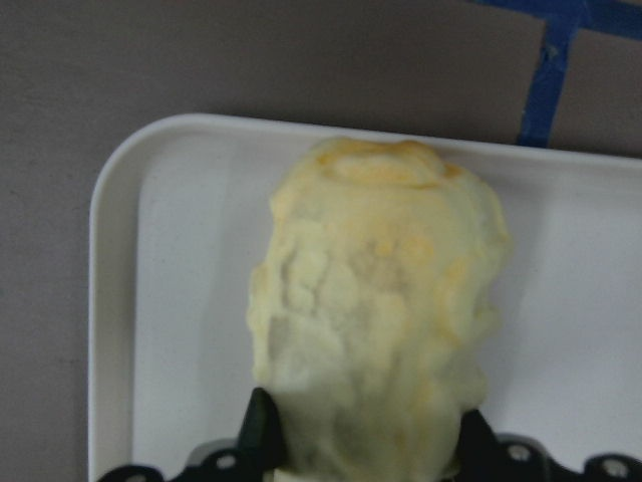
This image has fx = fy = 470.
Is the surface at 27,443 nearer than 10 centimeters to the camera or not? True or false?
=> false
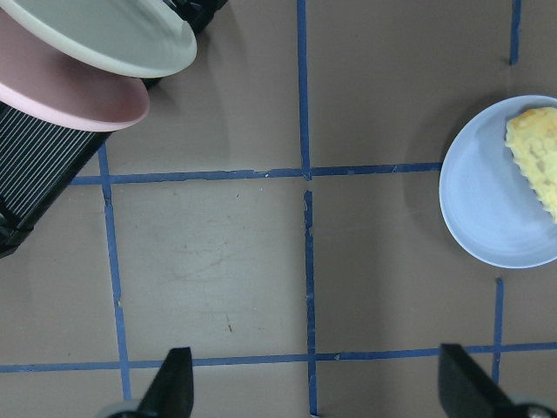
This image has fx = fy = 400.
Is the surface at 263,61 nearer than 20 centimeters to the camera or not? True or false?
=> false
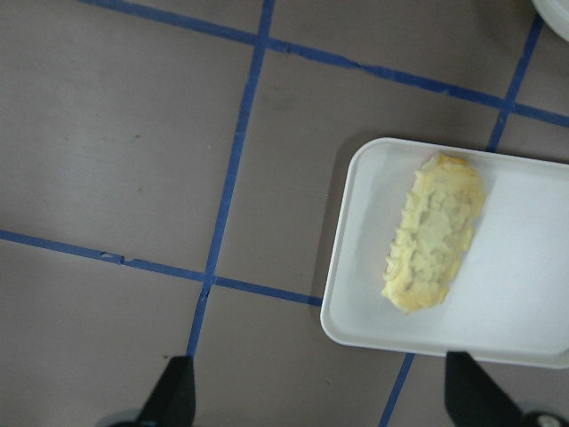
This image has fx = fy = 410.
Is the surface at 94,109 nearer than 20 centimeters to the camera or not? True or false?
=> false
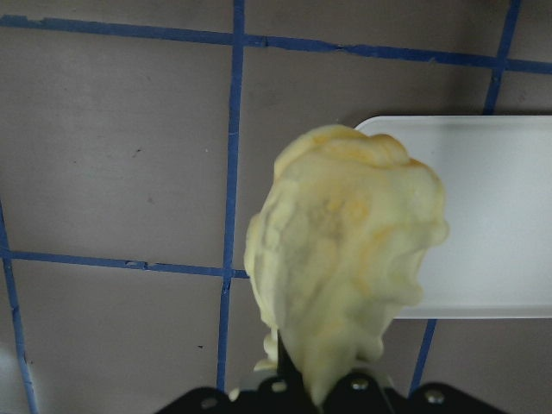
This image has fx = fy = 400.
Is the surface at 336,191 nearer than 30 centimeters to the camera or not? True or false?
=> true
